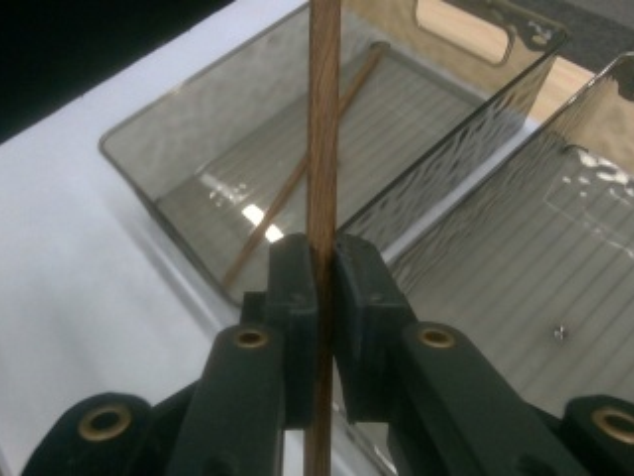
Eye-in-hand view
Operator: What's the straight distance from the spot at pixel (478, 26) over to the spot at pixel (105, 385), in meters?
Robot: 0.354m.
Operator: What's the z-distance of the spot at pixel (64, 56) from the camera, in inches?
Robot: 43.9in.
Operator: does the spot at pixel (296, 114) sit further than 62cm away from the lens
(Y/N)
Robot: N.
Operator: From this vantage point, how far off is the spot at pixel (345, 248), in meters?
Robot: 0.095m.
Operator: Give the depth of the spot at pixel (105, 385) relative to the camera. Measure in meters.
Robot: 0.259m.
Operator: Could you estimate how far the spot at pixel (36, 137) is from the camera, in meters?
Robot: 0.366m.
